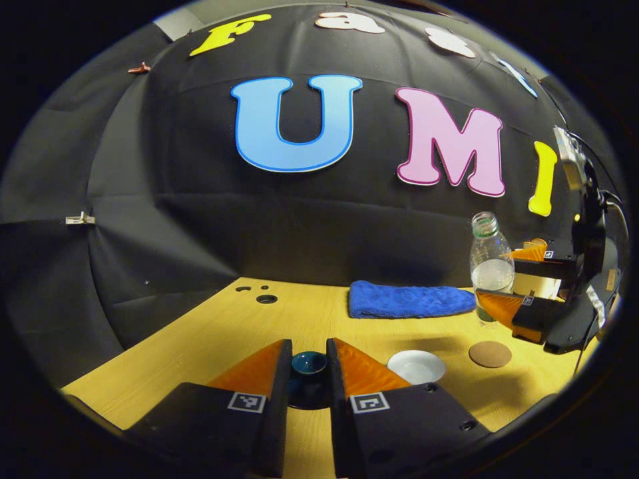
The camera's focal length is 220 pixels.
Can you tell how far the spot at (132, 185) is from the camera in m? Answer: 0.392 m, roughly.
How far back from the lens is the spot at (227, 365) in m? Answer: Depth: 0.231 m.
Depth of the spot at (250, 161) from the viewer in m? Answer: Around 0.436 m.
